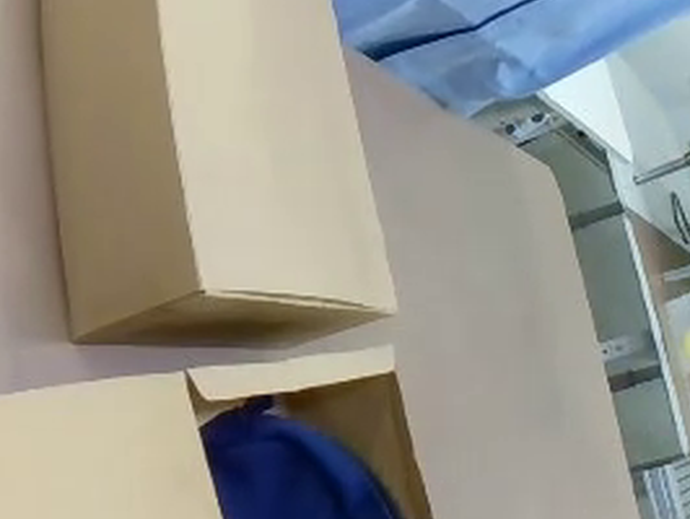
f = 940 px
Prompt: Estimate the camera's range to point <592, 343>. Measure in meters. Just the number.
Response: 1.173

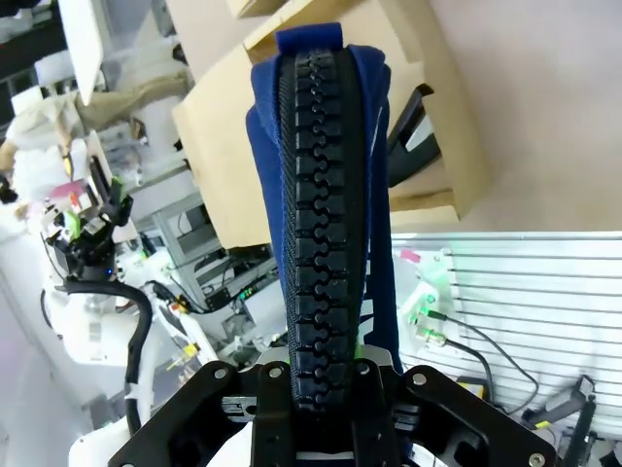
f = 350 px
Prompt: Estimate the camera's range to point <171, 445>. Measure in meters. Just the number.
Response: 0.079

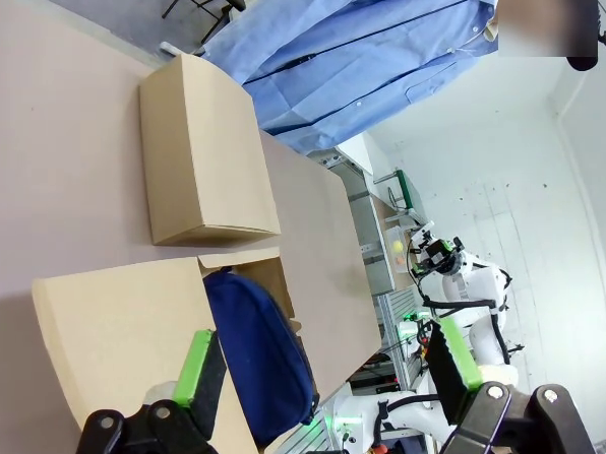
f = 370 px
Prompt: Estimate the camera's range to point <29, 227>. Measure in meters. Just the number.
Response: 0.286

